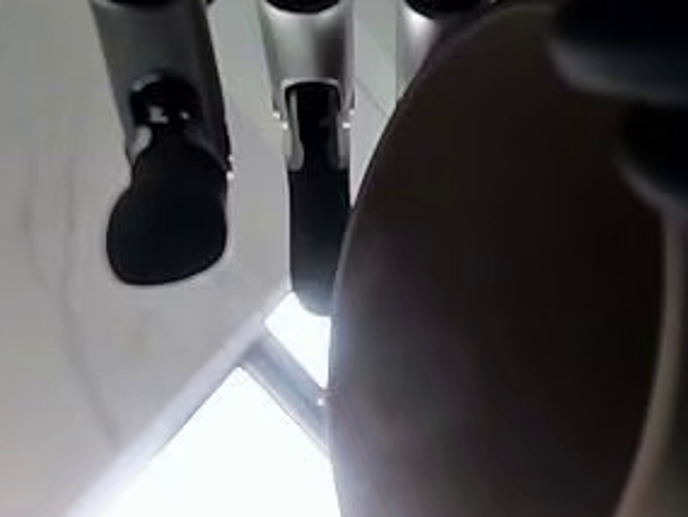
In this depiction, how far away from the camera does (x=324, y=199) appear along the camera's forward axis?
15.7 cm

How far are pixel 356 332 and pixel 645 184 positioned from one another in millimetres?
85

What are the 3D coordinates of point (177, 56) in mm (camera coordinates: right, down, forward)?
(-26, -32, 126)

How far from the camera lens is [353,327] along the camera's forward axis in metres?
0.140

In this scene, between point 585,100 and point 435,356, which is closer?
point 585,100

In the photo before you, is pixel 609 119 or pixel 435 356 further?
pixel 435 356

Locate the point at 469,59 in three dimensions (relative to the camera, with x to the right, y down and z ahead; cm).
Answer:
(1.9, -3.0, 11.5)

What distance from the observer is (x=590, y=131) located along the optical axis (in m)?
0.121

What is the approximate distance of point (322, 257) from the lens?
16.2 cm

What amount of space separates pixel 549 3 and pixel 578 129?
3.4 cm

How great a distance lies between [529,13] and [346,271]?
0.059 meters

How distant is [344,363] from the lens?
0.140 metres

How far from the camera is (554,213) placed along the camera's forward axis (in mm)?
133

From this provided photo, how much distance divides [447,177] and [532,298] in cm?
2.8

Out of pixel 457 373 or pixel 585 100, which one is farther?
pixel 457 373

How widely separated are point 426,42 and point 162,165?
0.048 meters

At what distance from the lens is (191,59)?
0.129m

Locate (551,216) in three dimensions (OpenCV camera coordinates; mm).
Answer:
(38, -8, 134)

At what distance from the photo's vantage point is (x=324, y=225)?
0.160 m

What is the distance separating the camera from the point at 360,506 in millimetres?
128
